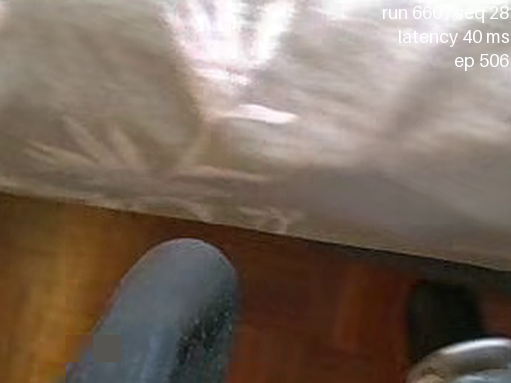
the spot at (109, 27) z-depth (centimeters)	26.3
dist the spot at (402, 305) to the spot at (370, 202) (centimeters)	42.9
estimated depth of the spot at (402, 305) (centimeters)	67.2
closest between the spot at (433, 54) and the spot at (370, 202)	spot at (433, 54)
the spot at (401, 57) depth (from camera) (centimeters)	23.7
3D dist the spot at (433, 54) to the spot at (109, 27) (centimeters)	11.6
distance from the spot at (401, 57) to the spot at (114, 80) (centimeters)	10.7
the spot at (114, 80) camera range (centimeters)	27.2
